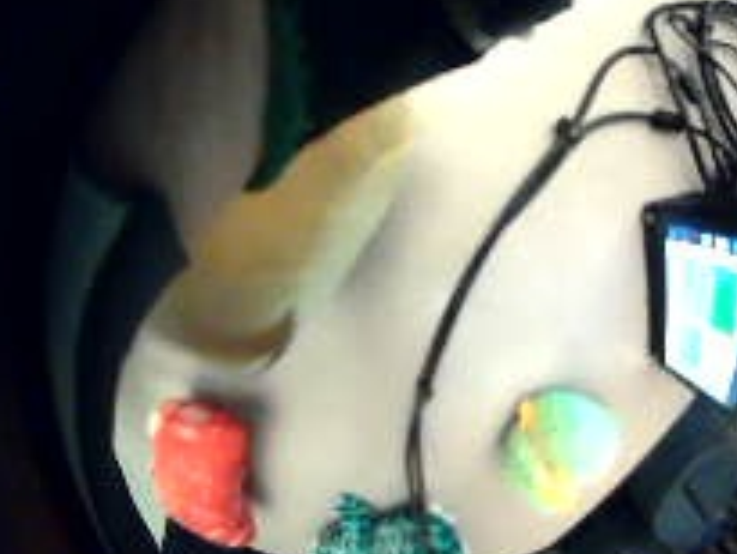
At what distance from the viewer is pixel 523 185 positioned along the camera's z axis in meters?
0.108

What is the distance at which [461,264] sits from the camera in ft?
0.407

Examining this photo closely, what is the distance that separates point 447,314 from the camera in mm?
128

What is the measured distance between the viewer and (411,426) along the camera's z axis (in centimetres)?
14.7

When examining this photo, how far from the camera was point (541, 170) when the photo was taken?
0.104 meters

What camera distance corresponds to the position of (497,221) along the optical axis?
11.4cm
